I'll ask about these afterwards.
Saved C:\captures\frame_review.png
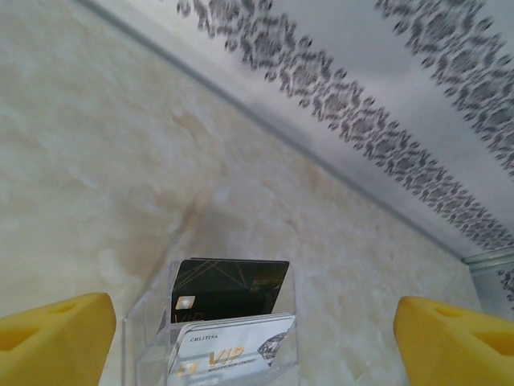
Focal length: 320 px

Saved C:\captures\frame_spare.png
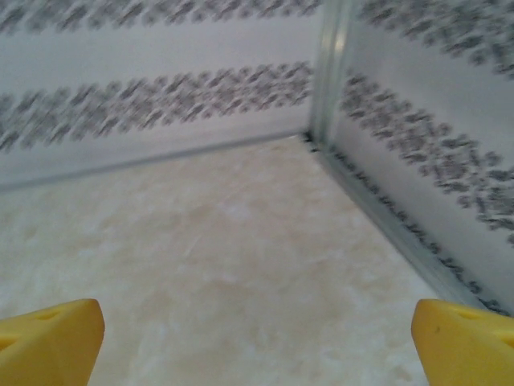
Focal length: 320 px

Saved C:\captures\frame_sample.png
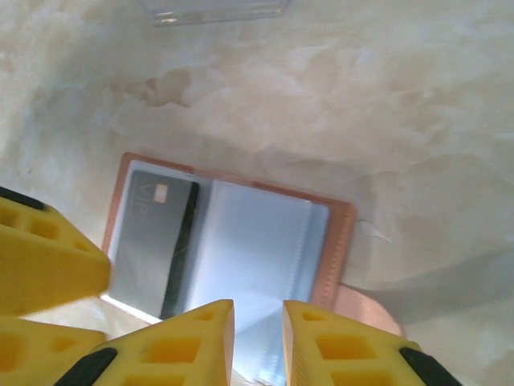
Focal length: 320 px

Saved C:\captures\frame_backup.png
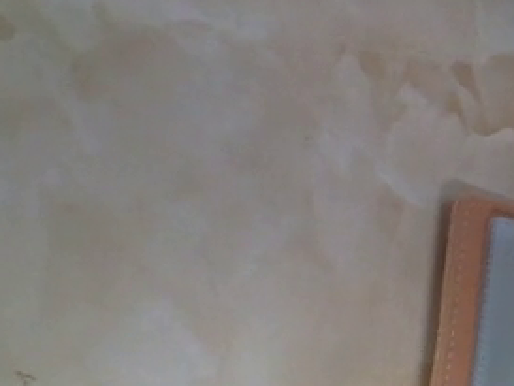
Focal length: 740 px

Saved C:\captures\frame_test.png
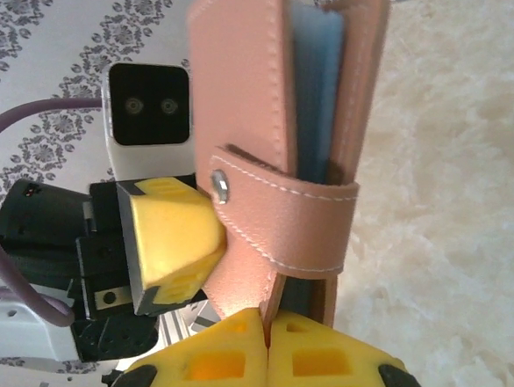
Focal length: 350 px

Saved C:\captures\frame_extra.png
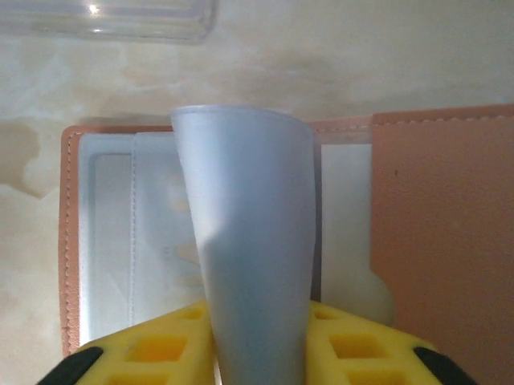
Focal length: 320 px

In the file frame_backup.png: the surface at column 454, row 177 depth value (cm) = 20.8
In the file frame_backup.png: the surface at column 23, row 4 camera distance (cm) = 14.0
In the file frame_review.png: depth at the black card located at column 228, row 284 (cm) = 20.2
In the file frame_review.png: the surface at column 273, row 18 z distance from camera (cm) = 31.9
